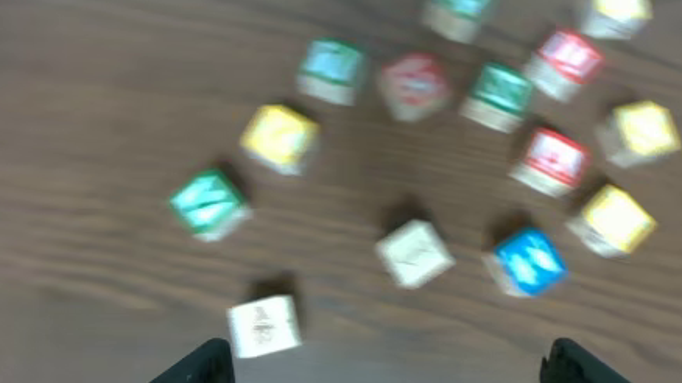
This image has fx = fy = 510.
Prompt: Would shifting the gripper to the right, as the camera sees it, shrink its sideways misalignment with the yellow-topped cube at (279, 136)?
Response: No.

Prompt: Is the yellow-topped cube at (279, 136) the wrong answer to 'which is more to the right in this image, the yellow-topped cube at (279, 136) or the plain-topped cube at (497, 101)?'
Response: Yes.

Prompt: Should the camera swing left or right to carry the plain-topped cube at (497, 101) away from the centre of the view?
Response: Left.

